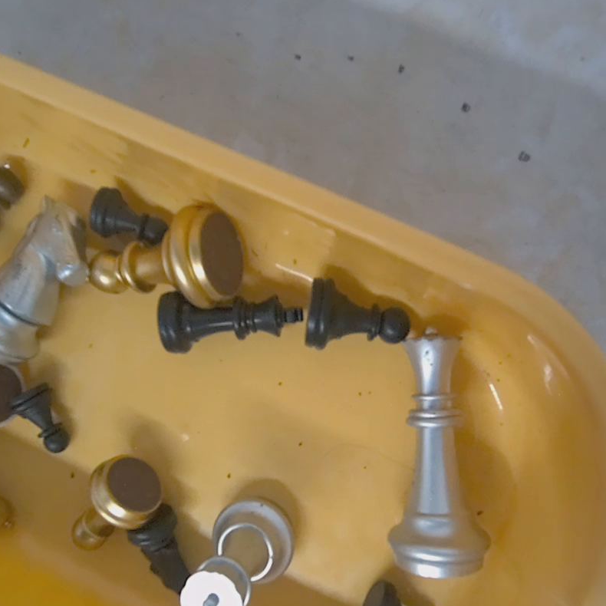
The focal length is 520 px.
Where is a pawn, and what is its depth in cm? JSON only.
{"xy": [334, 318], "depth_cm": 16.2}
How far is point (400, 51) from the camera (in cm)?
16.3
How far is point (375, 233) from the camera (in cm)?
11.0
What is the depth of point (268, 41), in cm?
16.9
